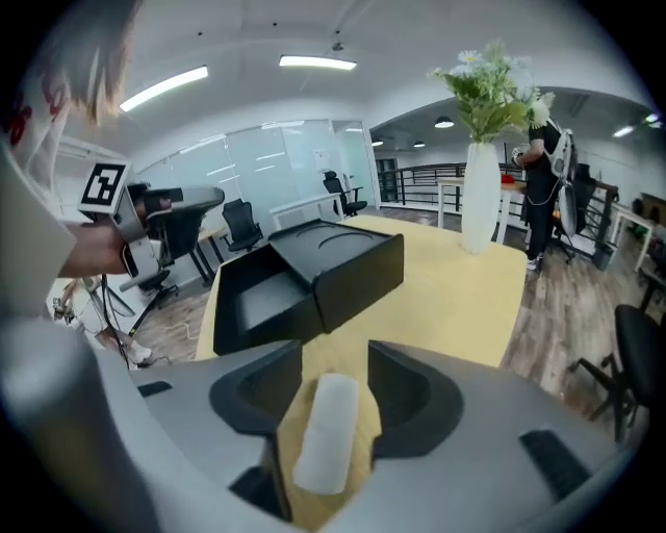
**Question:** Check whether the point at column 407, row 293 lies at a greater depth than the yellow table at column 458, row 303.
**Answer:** Yes

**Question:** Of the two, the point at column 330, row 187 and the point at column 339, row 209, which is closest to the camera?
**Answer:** point at column 339, row 209

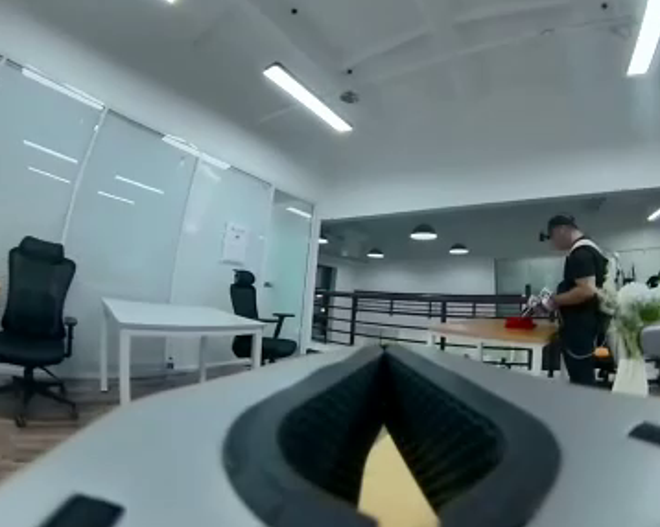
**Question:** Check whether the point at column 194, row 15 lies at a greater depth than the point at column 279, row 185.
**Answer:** No

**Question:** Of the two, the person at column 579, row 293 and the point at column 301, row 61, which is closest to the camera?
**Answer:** person at column 579, row 293

